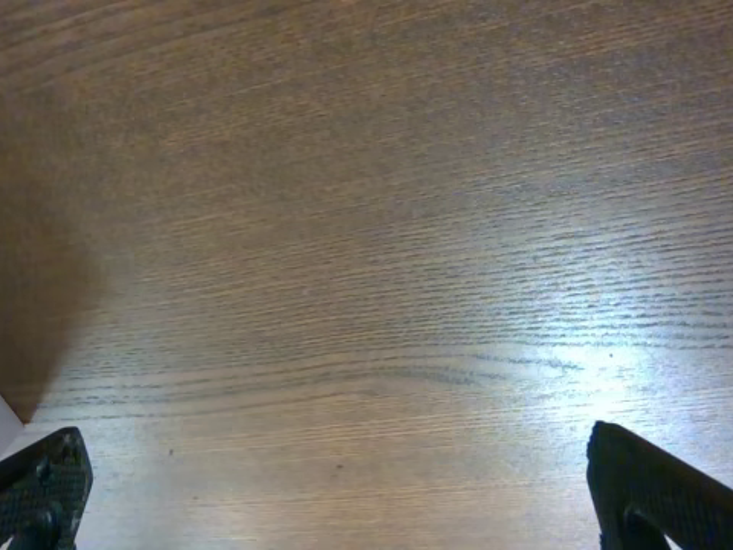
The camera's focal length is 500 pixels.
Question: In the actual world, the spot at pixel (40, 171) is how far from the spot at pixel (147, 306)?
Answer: about 7.2 centimetres

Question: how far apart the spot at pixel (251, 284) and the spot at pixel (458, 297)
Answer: about 9.1 centimetres

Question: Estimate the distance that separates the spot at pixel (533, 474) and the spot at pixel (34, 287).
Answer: about 26.6 centimetres

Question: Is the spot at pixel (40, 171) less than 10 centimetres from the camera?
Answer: no

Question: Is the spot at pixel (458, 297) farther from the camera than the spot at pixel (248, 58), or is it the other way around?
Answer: the spot at pixel (458, 297)

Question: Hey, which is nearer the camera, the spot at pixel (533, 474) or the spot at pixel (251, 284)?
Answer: the spot at pixel (251, 284)

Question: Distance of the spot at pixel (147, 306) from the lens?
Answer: about 22.3 centimetres

